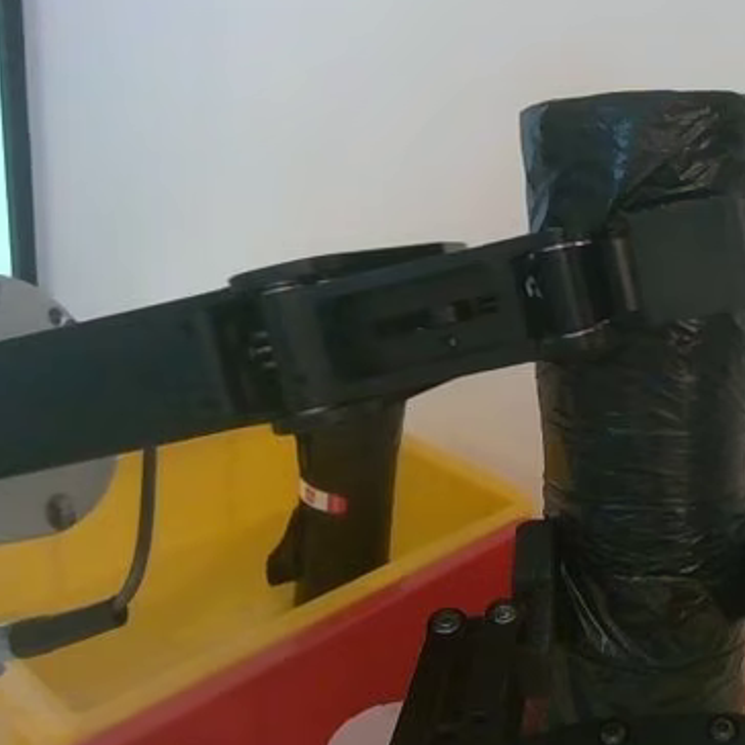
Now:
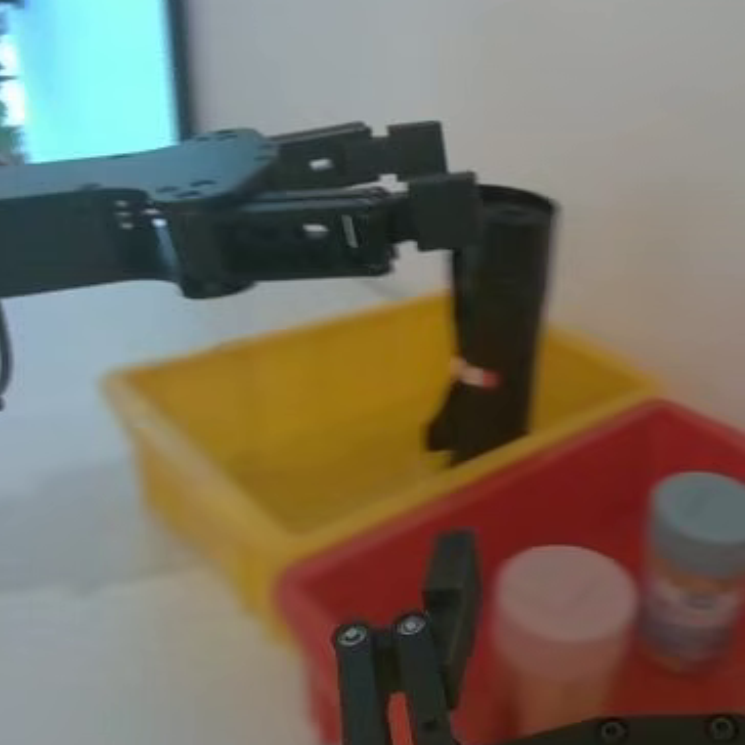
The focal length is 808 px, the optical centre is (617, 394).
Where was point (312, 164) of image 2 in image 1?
moved
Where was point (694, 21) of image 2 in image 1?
hidden
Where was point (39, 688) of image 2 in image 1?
out of view
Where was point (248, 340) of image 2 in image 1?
hidden
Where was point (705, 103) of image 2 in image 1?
hidden
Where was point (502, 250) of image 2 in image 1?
hidden
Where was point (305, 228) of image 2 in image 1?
moved
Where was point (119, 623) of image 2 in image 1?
out of view
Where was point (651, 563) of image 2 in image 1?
hidden
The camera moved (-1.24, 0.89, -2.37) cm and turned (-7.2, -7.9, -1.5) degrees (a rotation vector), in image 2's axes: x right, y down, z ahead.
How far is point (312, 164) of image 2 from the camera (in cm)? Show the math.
Match in image 1: it moved, so can't triangulate
Estimated depth: about 24.8 cm
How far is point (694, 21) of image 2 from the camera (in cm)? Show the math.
Match in image 1: hidden, so can't triangulate
Estimated depth: about 42.0 cm
